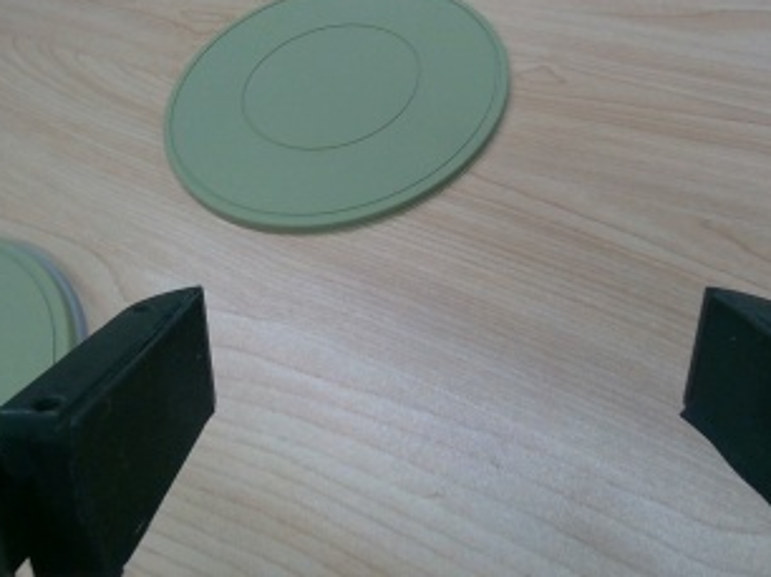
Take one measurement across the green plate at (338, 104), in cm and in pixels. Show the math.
Actual span ~ 15.9 cm
Edges: (170, 161), (502, 50)
Span in pixels = sqrt((502 - 170)**2 + (161 - 50)**2) = 350 px
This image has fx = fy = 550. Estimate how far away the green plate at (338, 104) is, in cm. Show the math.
Distance from the camera = focal length * actual span / span in pixels = 550 * 15.9 / 350 = 25.0 cm
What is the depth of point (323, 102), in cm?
25.2
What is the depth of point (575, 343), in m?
0.179
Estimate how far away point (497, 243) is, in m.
0.202
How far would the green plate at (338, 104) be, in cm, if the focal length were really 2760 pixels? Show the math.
Distance from the camera = focal length * actual span / span in pixels = 2760 * 15.9 / 350 = 125.4 cm
